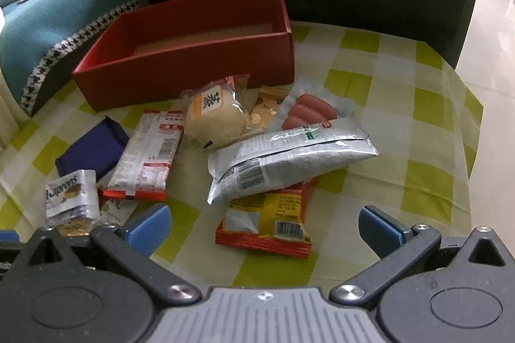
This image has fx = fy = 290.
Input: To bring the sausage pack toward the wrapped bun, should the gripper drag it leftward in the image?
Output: yes
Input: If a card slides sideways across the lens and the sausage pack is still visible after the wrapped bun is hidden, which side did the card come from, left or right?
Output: left
